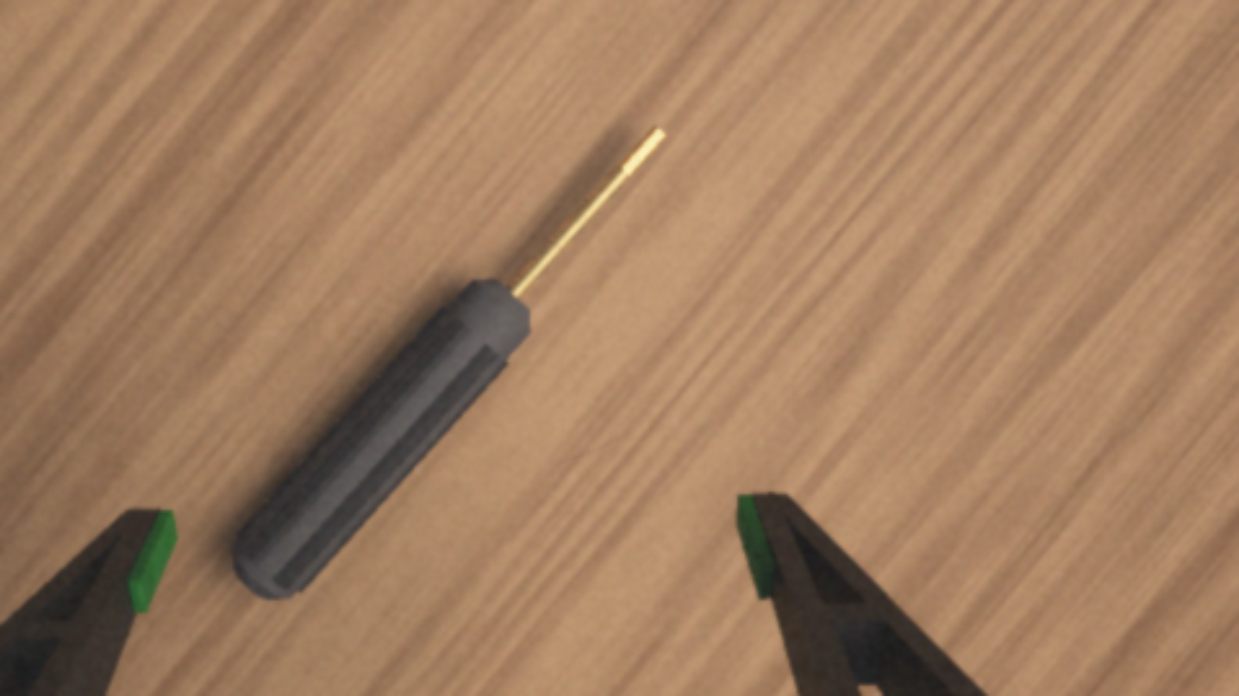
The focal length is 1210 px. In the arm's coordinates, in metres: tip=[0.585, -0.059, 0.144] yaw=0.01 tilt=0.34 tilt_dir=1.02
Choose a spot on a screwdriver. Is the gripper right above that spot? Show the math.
Screwdriver: pixel (402, 417)
Where the gripper would land: (410, 416)
Error right in the picture ≈ -0.002 m
Error up in the picture ≈ 0.000 m
Picture right, in the arm's axes = (cos(yaw), sin(yaw)) = (cos(0.01), sin(0.01)) = (1.000, 0.010)
Picture up, in the arm's axes = (-sin(yaw), cos(yaw)) = (-0.010, 1.000)
Move = error right × picture right + error up × picture up = -0.002 × (1.000, 0.010) + 0.000 × (-0.010, 1.000) = (-0.002, 0.000) m
Goal = tip + move = (0.585, -0.059) + (-0.002, 0.000) = (0.583, -0.059) m
Length of the move = √((-0.002)² + 0.000²) = 0.002 m
Lined up (within 0.02 m)? 0.002 < 0.02, so yes
